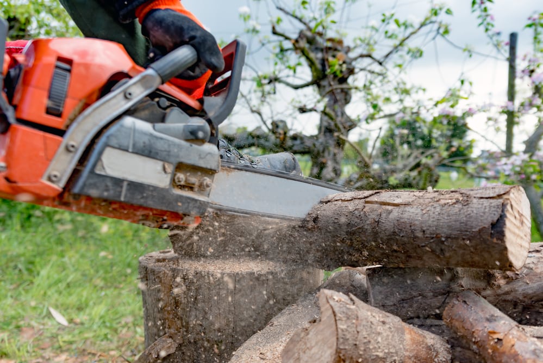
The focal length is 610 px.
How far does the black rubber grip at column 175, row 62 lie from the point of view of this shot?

approximately 86.1 centimetres

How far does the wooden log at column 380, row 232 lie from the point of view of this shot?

approximately 98.9 centimetres

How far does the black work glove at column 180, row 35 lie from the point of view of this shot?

approximately 88.5 centimetres

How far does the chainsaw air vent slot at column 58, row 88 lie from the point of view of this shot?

approximately 83.1 centimetres

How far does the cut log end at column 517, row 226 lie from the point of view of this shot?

approximately 88.7 centimetres

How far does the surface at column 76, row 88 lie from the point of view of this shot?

approximately 83.8 centimetres

